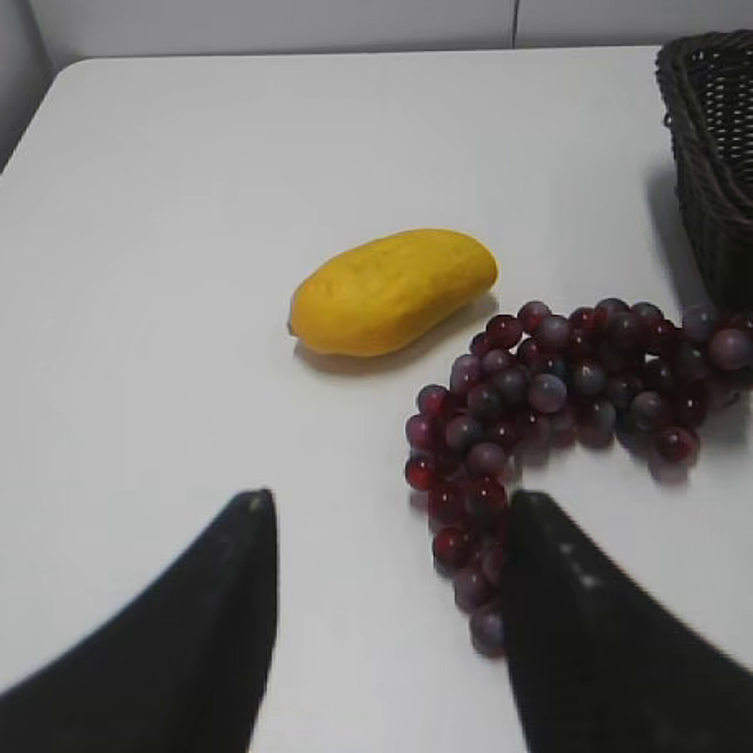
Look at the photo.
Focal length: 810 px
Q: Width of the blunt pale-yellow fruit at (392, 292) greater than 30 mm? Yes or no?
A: Yes.
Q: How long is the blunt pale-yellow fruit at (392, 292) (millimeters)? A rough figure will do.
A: Approximately 120 mm.
